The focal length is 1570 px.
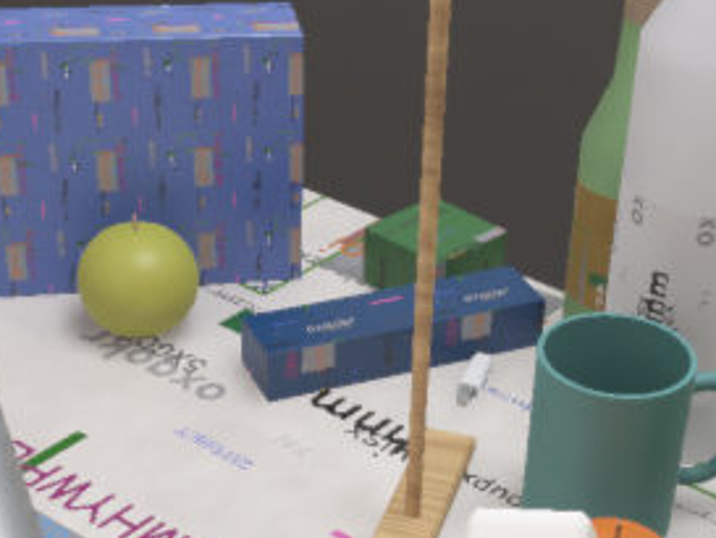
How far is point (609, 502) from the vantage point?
775mm

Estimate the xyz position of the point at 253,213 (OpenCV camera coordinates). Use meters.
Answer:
(-0.066, -0.035, 1.010)

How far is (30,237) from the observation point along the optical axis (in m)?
0.991

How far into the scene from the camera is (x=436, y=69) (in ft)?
2.239

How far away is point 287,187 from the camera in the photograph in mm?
1005

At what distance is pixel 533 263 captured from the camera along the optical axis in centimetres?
282.0

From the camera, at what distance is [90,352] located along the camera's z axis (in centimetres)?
95.6

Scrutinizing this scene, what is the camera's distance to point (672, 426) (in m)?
0.764

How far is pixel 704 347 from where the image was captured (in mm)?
831

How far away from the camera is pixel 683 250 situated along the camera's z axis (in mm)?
806
